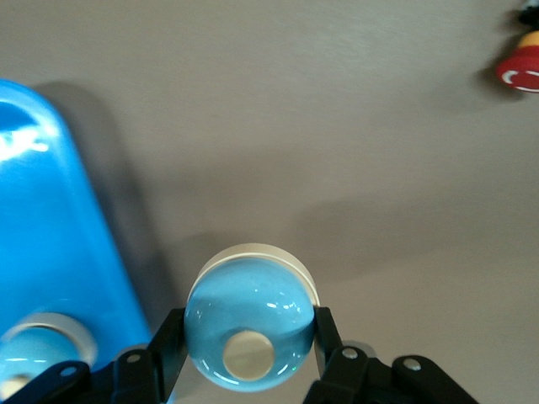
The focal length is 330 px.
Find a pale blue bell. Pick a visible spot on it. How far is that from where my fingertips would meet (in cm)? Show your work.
Where the fingertips would meet: at (249, 321), depth ≈ 16.4 cm
Pale blue bell: at (250, 324), depth ≈ 12.5 cm
Forward = object depth − fingertip depth = 12.5 − 16.4 = -3.9 cm
Right of the fingertips ≈ 0.3 cm
Down from the fingertips ≈ -1.3 cm
Straight-line distance = √(forward² + right² + down²) = √((-3.9)² + 0.3² + (-1.3)²) = 4.1 cm
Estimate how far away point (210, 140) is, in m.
0.222
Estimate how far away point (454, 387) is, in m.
0.094
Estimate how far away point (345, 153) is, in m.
0.228
